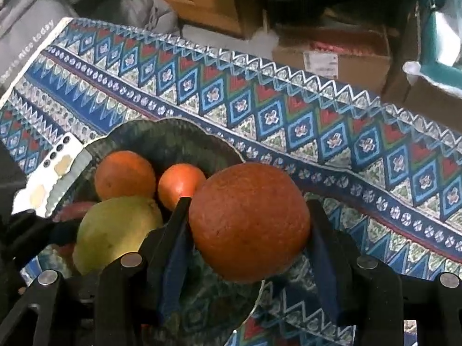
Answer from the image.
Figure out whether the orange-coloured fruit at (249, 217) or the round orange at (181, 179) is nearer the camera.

the orange-coloured fruit

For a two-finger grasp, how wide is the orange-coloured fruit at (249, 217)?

0.041 metres

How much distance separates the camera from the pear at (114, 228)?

0.173 metres

